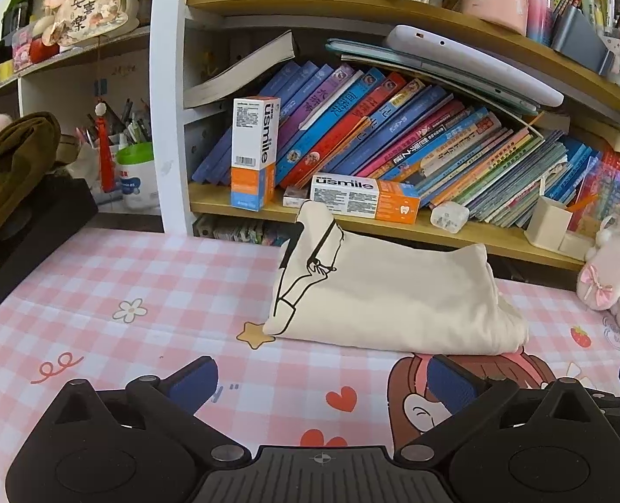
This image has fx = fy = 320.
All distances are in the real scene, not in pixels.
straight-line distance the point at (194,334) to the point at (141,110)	502 mm
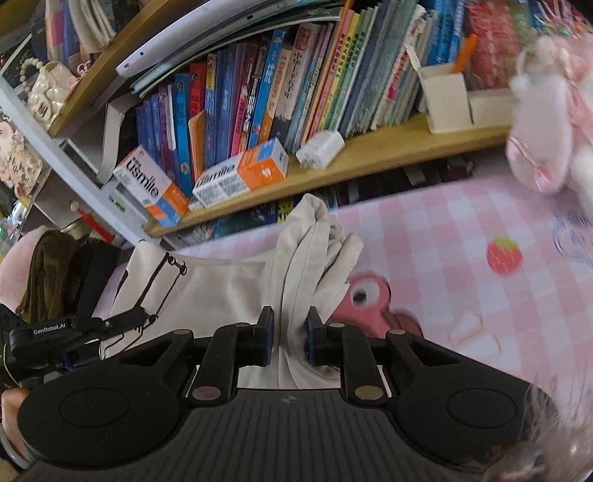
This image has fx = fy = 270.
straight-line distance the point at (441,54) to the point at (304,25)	170 mm
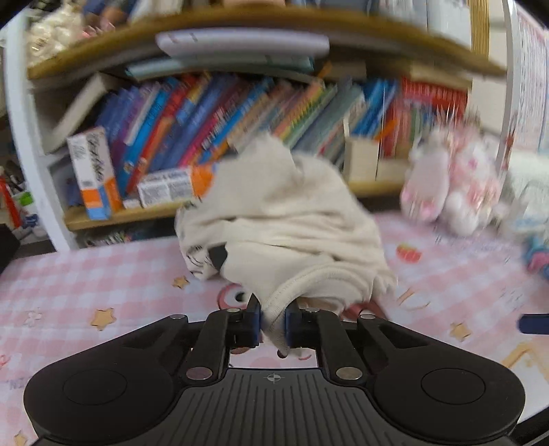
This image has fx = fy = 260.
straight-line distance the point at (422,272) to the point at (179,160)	416 mm
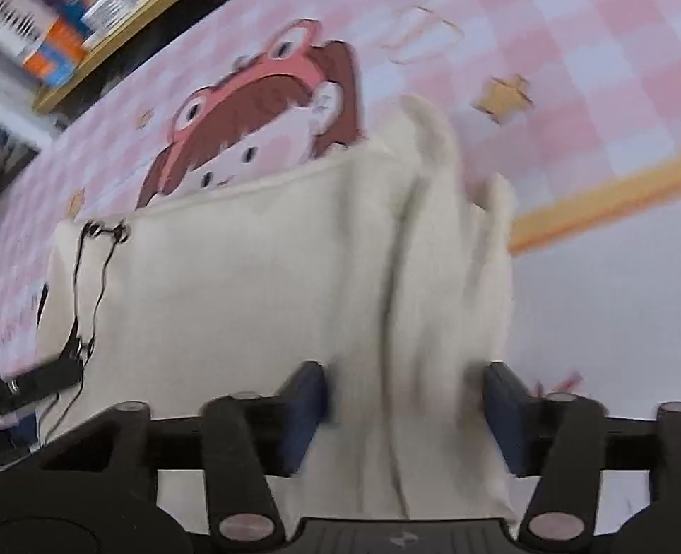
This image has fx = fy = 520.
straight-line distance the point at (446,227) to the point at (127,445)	114 mm
